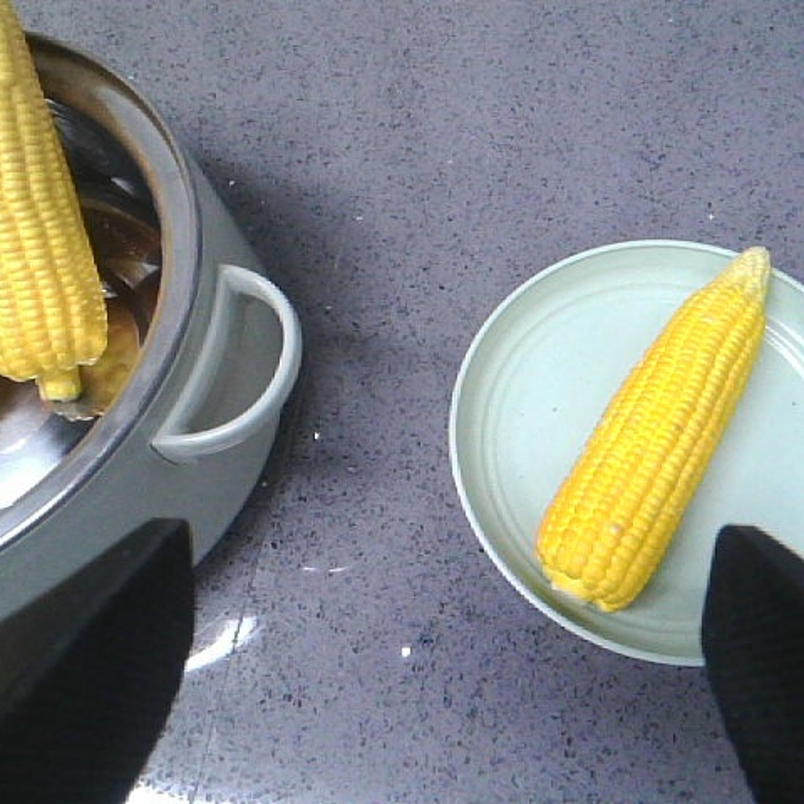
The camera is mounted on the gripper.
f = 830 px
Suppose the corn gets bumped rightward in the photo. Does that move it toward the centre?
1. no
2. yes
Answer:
1
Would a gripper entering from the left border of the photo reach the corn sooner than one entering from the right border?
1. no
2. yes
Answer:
1
